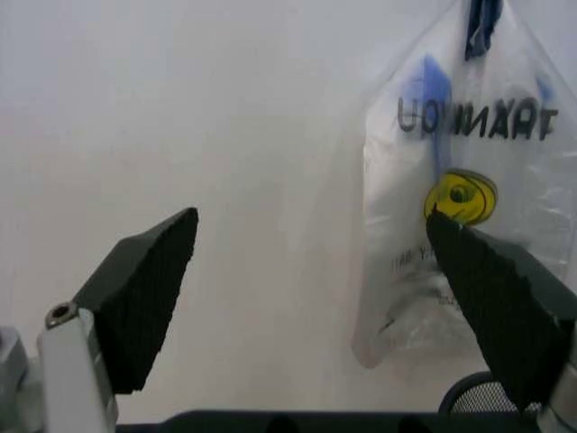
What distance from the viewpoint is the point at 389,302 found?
0.393 m

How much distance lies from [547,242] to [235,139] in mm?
439

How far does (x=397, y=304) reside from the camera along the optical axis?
15.98 inches

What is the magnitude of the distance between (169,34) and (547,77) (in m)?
0.473

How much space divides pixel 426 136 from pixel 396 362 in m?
0.274

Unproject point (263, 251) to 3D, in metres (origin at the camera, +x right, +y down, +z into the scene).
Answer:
(-0.033, 0.036, 0.422)

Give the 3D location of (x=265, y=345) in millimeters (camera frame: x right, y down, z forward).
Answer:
(-33, 147, 452)

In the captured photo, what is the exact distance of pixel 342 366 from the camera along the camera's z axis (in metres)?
0.464

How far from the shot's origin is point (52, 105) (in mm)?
370

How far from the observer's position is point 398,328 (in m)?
0.425

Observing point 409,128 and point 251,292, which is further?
point 251,292

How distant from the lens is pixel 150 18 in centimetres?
35.4

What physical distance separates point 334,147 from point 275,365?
26.6cm

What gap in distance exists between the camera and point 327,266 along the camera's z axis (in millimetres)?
431

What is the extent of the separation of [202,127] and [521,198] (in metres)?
0.432

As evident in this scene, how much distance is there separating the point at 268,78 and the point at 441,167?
9.51 inches

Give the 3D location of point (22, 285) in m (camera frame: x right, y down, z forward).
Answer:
(-0.381, 0.073, 0.419)

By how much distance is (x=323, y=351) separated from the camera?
45.8 centimetres

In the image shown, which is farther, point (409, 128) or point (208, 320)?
point (208, 320)

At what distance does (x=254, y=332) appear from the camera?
1.466 feet
